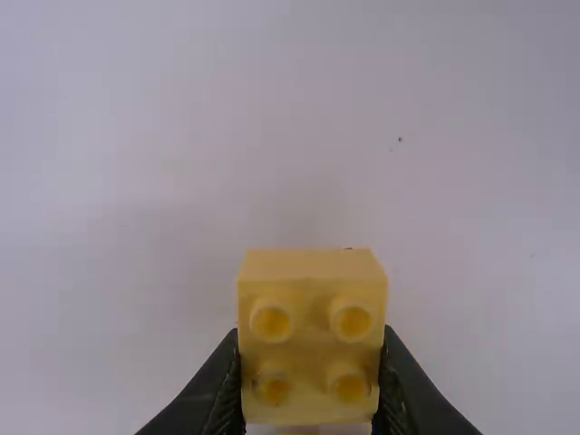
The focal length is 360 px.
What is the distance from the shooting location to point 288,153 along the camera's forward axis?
0.152 m

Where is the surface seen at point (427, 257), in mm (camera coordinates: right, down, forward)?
(55, 16, 151)

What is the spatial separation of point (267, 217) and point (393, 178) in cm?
5.6

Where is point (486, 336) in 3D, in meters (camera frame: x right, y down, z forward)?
(0.081, 0.050, 0.151)

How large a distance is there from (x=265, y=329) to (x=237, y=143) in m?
0.093

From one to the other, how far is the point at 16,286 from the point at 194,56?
12.8cm

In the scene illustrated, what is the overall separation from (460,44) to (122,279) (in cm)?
17.7

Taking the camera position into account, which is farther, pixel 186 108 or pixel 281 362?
pixel 186 108

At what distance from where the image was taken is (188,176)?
153 millimetres

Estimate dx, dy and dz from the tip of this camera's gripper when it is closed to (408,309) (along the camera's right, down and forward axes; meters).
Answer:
(0.047, 0.004, 0.057)

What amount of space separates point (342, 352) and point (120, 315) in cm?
11.4

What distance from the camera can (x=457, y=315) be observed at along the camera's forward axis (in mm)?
151

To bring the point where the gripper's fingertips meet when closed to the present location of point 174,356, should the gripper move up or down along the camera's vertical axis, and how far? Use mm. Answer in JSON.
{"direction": "down", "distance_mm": 25}

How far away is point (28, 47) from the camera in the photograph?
15.3 centimetres

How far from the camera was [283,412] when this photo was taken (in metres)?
0.086

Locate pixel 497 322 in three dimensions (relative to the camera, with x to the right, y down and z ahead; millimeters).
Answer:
(86, 44, 151)

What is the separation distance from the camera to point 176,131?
152 mm

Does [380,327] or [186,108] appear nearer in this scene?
[380,327]

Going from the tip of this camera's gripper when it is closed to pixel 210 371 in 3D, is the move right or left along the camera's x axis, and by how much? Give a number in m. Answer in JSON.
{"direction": "left", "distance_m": 0.018}

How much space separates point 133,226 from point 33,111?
2.64 inches

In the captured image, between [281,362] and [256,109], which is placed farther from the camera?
[256,109]

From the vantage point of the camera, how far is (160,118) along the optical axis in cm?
15.2

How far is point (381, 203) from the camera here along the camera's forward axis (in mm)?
151

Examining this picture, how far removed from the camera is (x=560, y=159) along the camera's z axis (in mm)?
149

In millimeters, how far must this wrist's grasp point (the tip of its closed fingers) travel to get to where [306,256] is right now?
25
